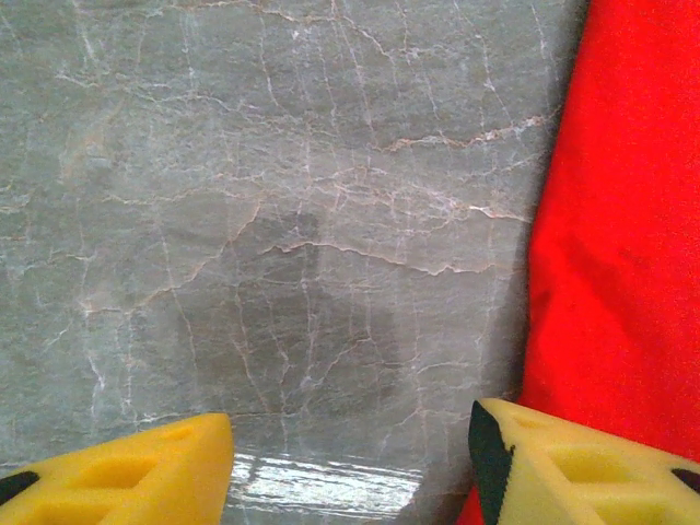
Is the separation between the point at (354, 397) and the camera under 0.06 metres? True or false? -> False
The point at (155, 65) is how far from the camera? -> 0.126 metres
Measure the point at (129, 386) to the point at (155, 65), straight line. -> 0.096 metres
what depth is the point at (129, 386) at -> 0.128 metres
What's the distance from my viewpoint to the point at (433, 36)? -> 0.140 metres
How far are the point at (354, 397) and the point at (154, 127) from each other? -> 0.104 metres
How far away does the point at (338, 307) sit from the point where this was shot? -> 0.138 metres
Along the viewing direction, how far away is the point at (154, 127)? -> 0.127 metres
